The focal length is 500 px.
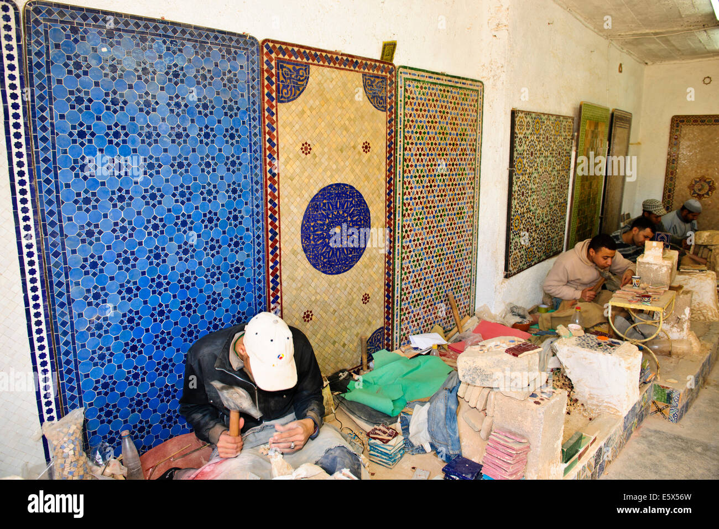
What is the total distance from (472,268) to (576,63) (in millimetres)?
3379

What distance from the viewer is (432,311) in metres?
4.76

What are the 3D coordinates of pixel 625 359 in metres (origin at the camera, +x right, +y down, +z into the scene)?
(1.85, 0.66, 3.48)

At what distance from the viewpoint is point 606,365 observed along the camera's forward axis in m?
3.56

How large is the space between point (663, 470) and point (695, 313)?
3.21m

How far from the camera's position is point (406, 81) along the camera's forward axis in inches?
159

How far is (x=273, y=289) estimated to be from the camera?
10.6 feet

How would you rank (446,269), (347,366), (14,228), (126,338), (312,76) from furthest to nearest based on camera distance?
(446,269), (347,366), (312,76), (126,338), (14,228)

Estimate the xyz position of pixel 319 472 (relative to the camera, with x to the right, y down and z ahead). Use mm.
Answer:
(-193, 1001, 2410)

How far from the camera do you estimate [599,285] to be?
5461 mm

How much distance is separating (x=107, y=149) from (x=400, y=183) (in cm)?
232

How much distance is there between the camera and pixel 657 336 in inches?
188

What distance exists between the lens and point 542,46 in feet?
18.3

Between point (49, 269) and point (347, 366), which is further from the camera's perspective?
point (347, 366)

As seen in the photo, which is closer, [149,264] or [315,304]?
[149,264]

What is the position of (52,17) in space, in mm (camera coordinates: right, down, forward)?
(-1361, -1094, 2219)

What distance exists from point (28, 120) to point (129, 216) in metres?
0.60

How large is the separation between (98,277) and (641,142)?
10.4 meters

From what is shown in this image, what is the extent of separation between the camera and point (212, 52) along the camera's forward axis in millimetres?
2748

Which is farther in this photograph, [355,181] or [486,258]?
[486,258]

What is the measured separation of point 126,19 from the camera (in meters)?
2.41

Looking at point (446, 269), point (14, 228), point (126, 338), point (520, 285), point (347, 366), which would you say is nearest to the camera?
point (14, 228)

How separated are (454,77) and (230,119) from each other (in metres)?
2.54
